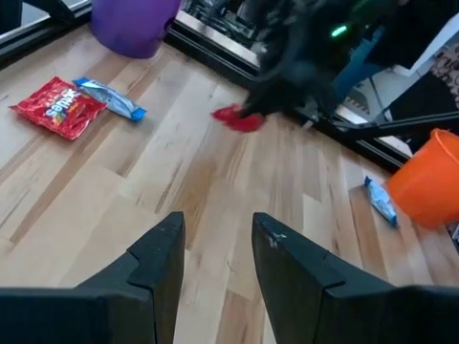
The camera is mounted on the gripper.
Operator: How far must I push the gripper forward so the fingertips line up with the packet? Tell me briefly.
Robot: Looks like 27.9 centimetres.
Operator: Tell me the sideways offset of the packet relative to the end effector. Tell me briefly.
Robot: Roughly 4.5 centimetres to the right.
